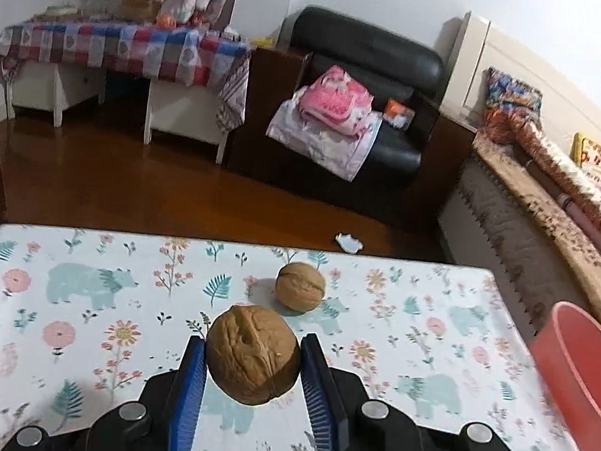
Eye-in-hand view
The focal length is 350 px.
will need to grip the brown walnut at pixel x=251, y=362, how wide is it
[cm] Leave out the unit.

3.2

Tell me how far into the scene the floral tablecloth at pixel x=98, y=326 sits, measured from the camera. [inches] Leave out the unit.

8.4

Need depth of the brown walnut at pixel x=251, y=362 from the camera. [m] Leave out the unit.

0.109

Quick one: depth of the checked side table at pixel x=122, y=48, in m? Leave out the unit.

1.180

